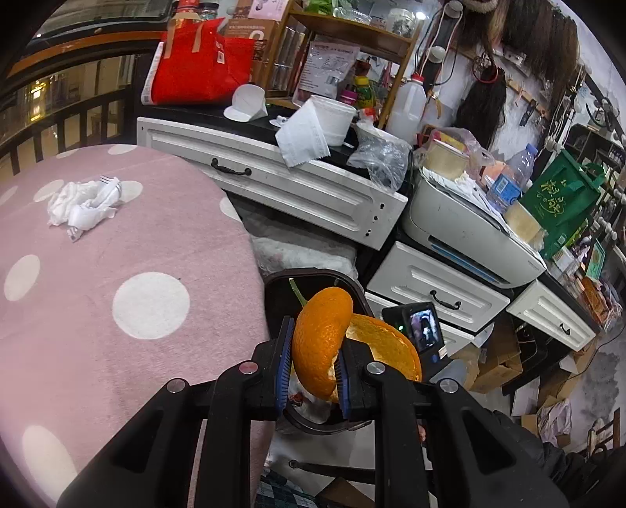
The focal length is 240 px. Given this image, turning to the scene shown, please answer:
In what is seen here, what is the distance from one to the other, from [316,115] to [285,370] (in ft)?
1.53

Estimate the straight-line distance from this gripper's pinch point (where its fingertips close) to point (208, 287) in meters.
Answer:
0.11

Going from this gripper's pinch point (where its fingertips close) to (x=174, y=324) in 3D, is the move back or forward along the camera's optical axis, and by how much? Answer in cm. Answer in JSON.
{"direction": "forward", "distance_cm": 2.6}

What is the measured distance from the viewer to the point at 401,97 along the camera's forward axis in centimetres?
48.0

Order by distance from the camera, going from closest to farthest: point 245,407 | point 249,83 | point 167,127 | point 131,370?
point 245,407 → point 131,370 → point 167,127 → point 249,83

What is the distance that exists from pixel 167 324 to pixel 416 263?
533mm

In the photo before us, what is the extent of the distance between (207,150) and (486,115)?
826 mm

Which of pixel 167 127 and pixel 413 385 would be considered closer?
pixel 413 385

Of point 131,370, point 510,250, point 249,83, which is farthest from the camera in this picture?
point 249,83

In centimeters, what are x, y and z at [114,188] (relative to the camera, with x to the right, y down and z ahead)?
(-23.5, -8.7, 20.1)

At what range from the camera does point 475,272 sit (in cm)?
50.1

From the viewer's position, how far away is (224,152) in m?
0.49

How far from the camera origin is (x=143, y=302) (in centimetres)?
15.8

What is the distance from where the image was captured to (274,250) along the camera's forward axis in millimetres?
613

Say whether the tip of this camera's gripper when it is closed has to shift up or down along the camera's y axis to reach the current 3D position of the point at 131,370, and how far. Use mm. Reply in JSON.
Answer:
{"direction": "down", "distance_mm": 41}

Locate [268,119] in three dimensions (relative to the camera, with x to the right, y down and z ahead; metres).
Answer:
(-0.111, -0.348, 0.507)

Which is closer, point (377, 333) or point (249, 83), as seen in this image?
point (377, 333)

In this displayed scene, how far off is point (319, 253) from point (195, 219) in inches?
15.57

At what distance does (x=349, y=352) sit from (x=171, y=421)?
68 millimetres

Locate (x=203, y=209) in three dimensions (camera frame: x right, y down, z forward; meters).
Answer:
(-0.131, -0.062, 0.261)

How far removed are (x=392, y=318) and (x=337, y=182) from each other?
32.5cm

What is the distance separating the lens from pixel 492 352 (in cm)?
82.0

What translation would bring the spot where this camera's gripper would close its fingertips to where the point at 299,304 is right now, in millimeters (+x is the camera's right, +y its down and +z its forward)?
(-33, 61, 401)

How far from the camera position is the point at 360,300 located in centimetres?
45.8

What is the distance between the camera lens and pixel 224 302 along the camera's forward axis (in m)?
0.19

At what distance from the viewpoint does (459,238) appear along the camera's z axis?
440 millimetres
